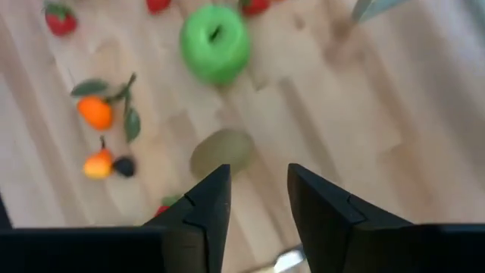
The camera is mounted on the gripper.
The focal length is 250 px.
(1) Where in the image can you see a kiwi?
Solution: (222, 152)
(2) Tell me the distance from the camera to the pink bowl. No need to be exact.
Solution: The camera can't see the pink bowl from here.
